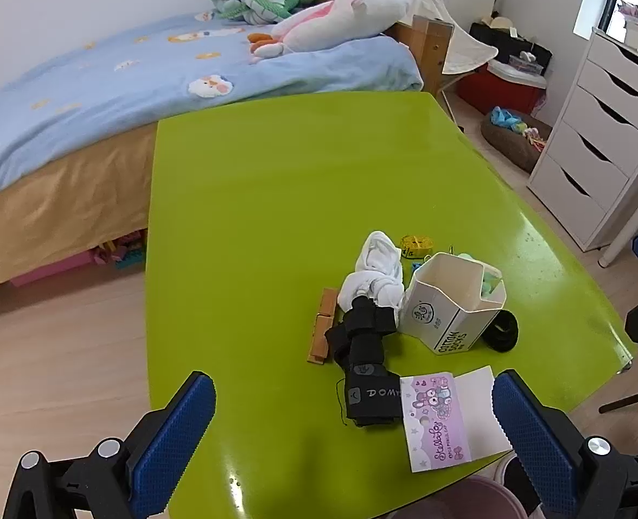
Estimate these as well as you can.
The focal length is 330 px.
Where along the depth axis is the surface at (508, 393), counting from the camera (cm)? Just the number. 8.8
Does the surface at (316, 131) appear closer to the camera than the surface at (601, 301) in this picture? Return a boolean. false
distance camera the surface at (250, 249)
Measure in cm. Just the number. 30.5
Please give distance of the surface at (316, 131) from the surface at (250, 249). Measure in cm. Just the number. 23.4
